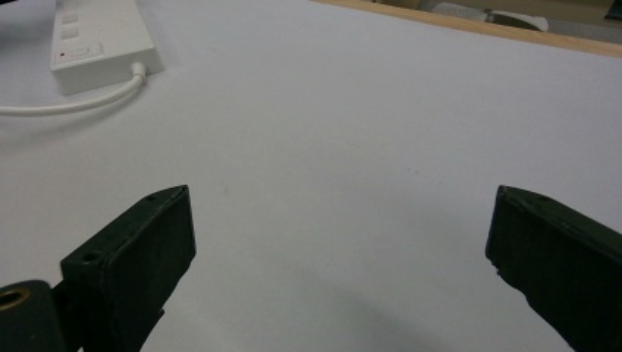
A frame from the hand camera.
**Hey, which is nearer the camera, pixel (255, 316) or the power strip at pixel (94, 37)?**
pixel (255, 316)

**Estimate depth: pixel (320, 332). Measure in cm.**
~13.6 cm

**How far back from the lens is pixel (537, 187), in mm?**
~187 mm

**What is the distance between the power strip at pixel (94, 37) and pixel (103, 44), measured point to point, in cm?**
~2.5 cm

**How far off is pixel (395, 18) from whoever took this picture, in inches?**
~14.8 in

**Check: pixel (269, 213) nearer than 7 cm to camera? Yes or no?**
no

